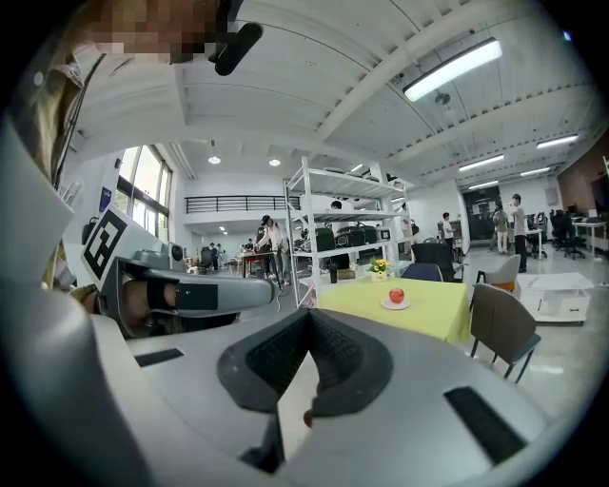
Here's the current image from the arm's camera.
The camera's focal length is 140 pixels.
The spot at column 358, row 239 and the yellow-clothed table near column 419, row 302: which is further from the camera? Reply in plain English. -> Farther: the spot at column 358, row 239
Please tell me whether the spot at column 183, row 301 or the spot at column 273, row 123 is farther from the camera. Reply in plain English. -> the spot at column 273, row 123
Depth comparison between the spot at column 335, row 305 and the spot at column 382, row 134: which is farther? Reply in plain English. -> The spot at column 382, row 134, it's more distant.
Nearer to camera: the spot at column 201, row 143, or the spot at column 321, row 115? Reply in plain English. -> The spot at column 321, row 115 is closer to the camera.
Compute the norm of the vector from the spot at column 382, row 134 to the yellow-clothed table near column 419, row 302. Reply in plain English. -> ~2.81 meters
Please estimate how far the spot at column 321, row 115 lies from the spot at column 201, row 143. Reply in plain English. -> About 4.82 meters.
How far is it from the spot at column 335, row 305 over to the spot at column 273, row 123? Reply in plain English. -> Close to 2.41 meters.
